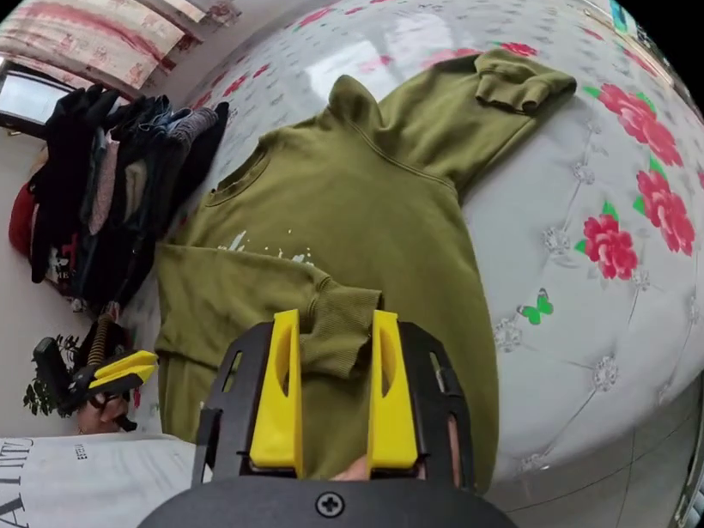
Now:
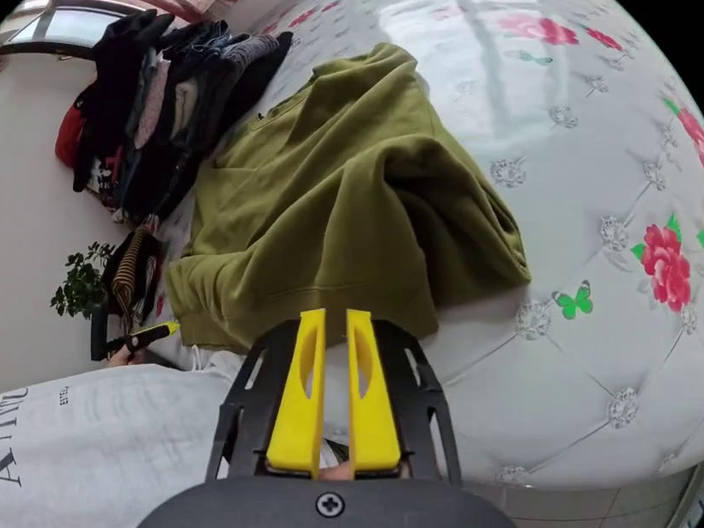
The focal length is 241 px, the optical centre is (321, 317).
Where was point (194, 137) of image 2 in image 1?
[147, 219]
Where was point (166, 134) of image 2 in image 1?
[119, 218]
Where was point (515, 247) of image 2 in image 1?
[478, 282]
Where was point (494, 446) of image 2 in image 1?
[506, 447]
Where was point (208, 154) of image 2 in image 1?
[161, 235]
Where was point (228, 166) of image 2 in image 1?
[189, 243]
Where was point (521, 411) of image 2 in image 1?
[519, 411]
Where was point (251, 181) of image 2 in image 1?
[216, 261]
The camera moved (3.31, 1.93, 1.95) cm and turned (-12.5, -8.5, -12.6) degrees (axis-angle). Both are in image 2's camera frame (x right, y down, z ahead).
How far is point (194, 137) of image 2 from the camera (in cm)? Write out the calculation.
In image 1: (147, 219)
Lens distortion: too large to triangulate
Depth by eye ≈ 62.5 cm
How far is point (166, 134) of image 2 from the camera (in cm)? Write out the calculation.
In image 1: (119, 218)
Lens distortion: too large to triangulate
Depth by eye ≈ 56.4 cm
